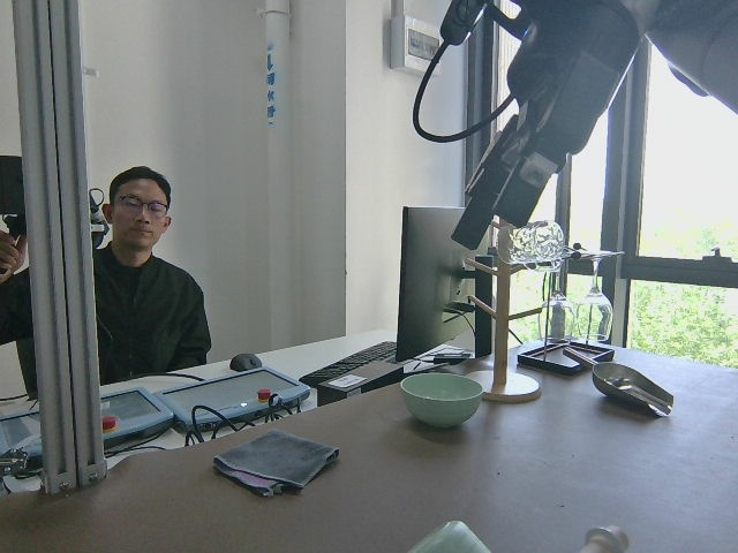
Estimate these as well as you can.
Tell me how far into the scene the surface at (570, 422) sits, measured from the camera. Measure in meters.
0.862
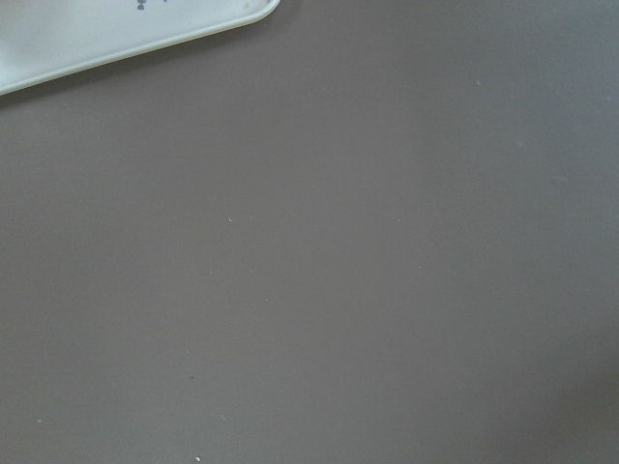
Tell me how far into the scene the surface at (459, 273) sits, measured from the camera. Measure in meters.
0.328
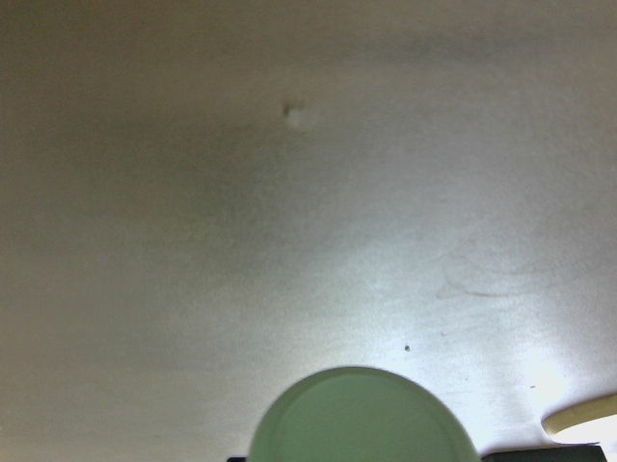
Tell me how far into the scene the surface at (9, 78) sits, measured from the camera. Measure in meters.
0.074
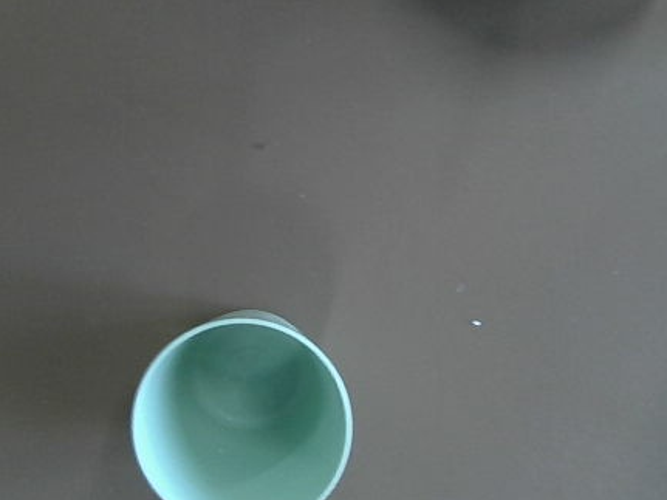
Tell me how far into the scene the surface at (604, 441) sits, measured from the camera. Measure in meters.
0.344
